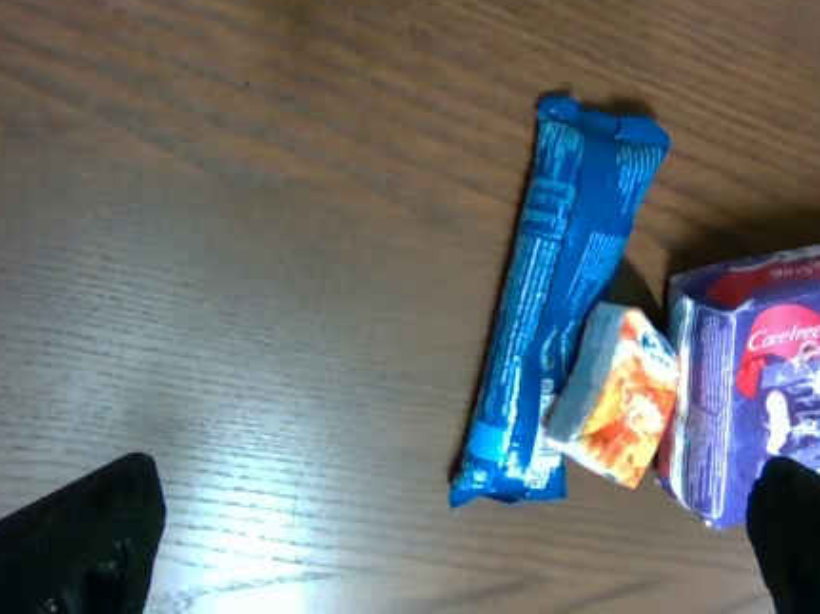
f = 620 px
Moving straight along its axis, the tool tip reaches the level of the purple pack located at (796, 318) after 17 centimetres.
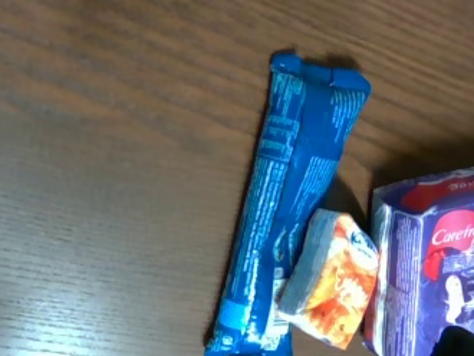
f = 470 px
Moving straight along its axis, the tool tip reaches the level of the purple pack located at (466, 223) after 17 centimetres.
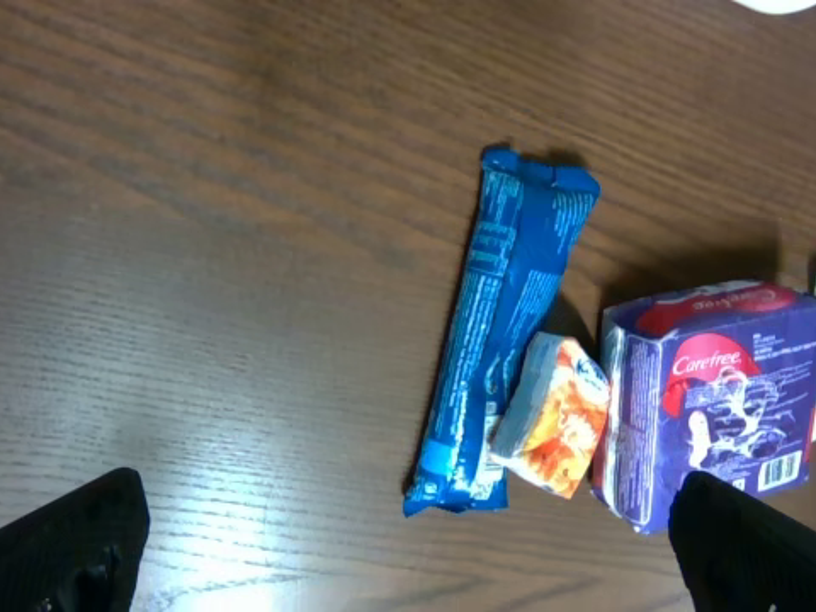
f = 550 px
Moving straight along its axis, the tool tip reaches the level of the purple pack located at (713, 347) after 17 centimetres.
